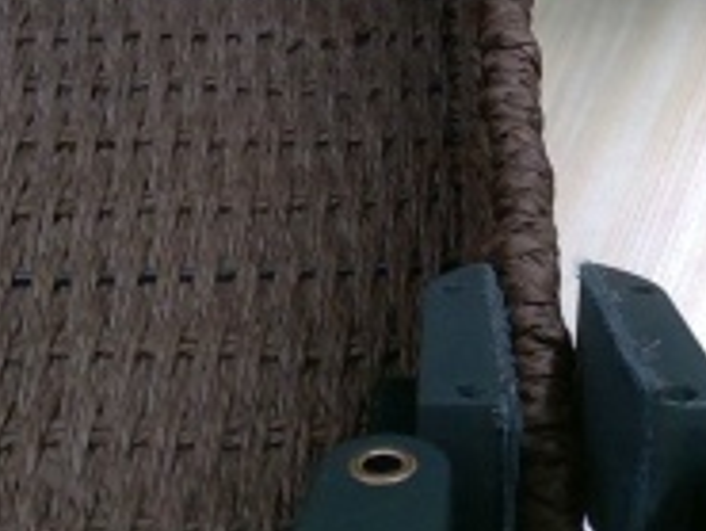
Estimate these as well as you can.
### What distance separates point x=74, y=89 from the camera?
28.2 centimetres

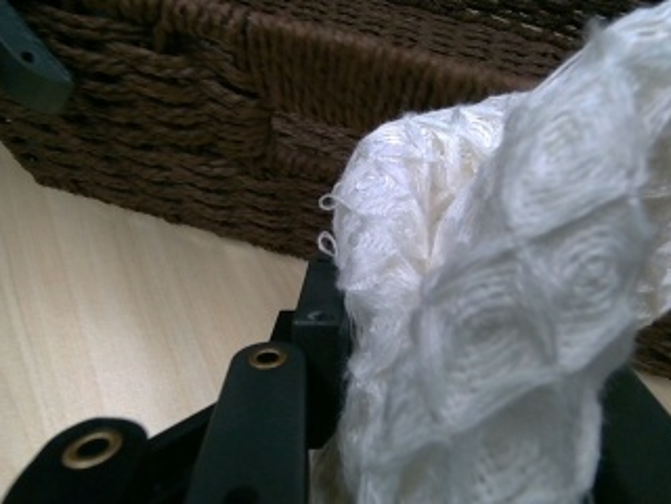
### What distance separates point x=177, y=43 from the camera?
13.6 centimetres

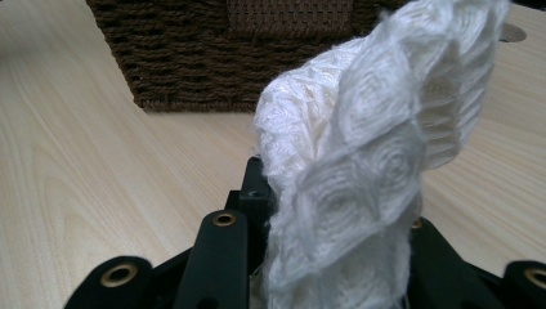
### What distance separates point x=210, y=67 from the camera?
21.0 centimetres

